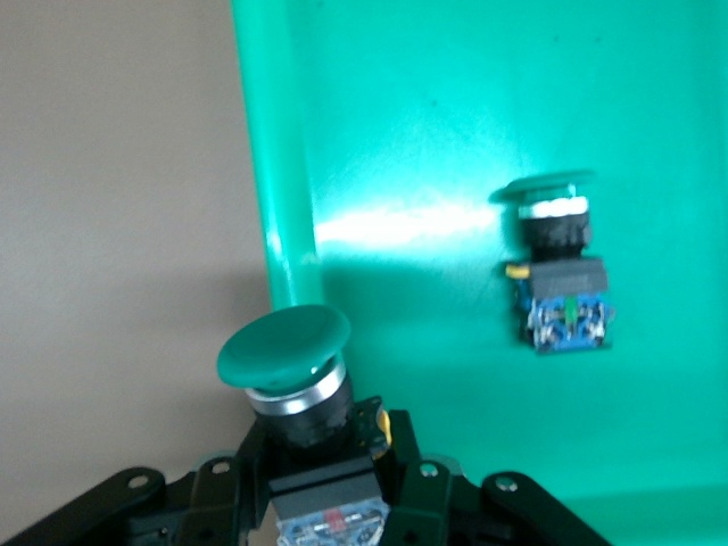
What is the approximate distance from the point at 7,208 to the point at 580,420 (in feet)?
1.038

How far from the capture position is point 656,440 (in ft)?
0.719

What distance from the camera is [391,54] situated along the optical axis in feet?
0.711

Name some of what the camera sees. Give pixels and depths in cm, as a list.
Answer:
- green-capped button (284, 347): 12.5 cm

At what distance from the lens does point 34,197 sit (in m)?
0.228

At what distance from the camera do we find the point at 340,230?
0.728 feet

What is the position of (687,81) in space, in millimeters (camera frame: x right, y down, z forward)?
(155, -94, 211)

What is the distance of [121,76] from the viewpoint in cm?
22.3

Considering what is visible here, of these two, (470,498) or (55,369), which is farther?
(55,369)

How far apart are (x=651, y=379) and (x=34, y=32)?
35.9cm

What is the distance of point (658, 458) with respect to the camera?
0.219m

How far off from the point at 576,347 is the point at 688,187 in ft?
0.331

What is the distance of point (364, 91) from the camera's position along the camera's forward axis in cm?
21.8

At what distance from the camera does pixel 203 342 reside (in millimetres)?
227

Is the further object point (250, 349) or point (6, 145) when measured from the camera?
point (6, 145)

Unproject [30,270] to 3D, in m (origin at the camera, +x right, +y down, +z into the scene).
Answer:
(-0.178, -0.002, 0.230)

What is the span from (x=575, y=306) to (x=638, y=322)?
0.170 feet
